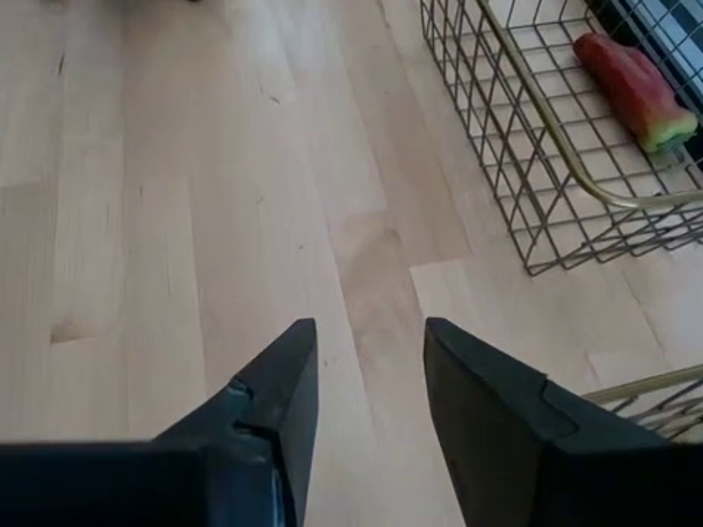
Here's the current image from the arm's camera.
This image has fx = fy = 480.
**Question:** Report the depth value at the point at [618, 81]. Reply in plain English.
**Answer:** In camera coordinates, the point at [618, 81] has a depth of 15.0 inches.

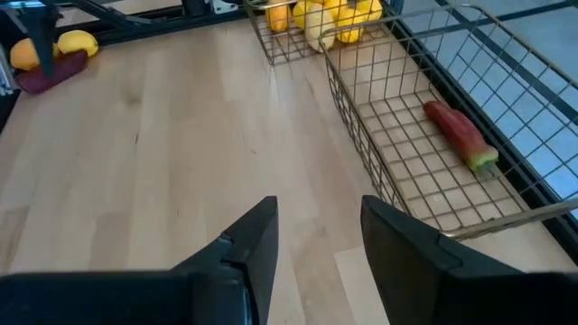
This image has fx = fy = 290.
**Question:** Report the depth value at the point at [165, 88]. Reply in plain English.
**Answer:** In camera coordinates, the point at [165, 88] has a depth of 20.5 inches.

